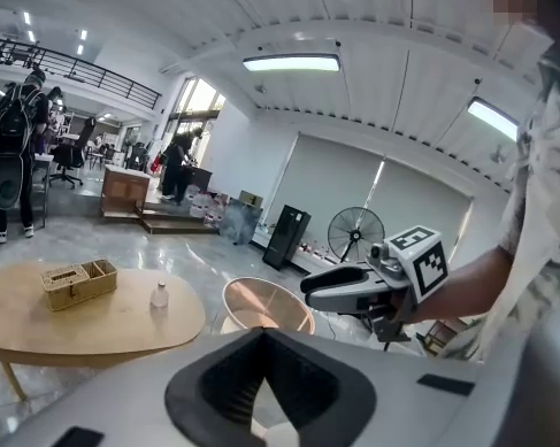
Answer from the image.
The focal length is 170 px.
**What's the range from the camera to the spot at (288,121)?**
3627 millimeters.

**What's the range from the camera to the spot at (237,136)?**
4161 millimeters.

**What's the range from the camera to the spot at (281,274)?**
2932 millimeters.

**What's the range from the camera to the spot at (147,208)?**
2566 millimeters.

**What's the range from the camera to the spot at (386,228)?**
2991 millimeters.

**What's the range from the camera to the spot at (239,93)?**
3261 millimeters.

